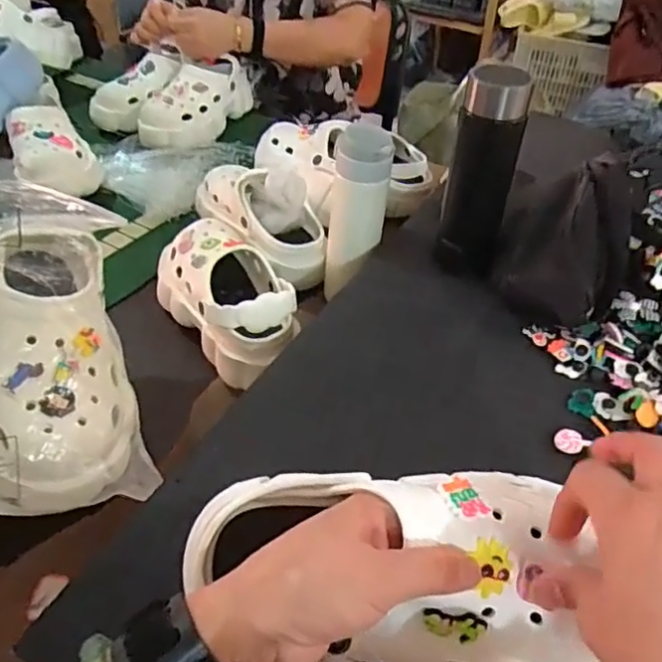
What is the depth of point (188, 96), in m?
1.05
